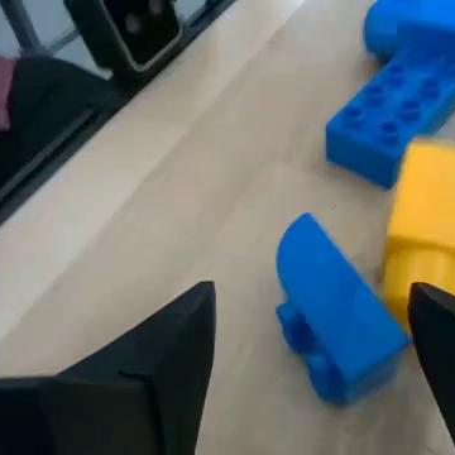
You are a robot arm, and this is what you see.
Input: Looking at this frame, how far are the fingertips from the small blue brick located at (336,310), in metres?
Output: 0.006 metres
